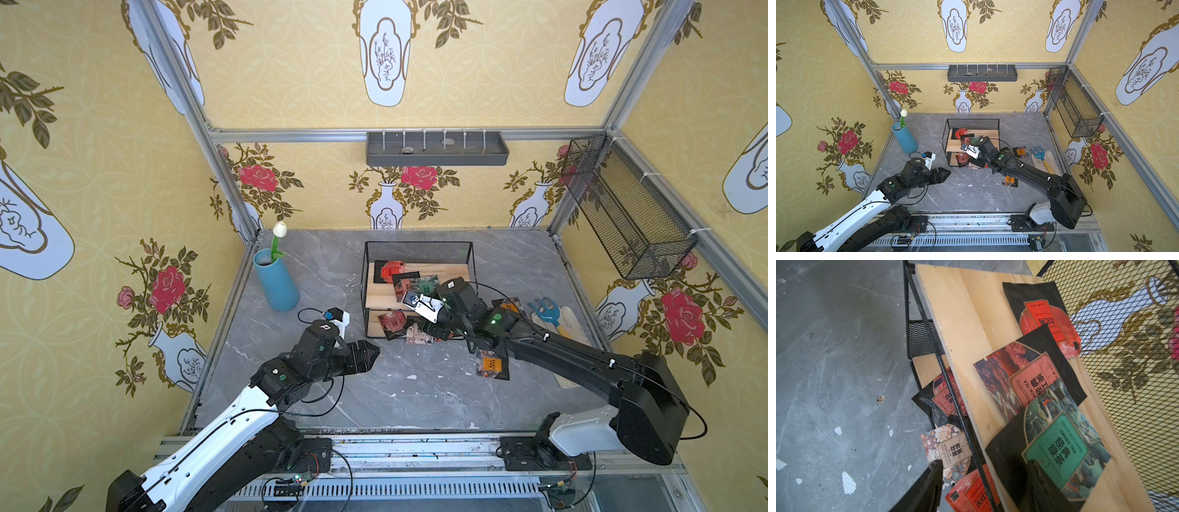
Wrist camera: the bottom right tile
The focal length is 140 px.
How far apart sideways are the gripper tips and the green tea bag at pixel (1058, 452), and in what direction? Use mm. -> Should be 55 mm right.
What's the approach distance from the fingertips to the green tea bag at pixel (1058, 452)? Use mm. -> Approx. 11 mm.
